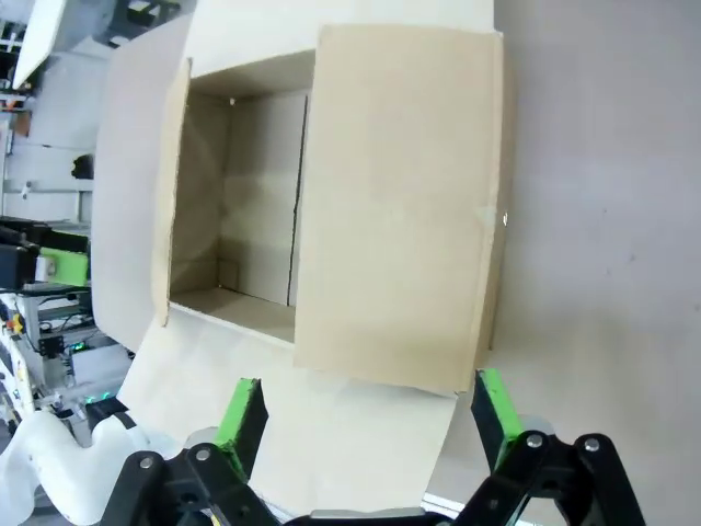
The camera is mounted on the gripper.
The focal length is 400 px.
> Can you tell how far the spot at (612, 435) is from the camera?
roughly 29.0 cm
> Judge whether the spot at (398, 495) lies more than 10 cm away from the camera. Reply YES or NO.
YES
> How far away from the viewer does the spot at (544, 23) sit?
roughly 28.2 cm
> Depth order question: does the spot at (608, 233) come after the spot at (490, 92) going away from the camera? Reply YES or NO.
YES
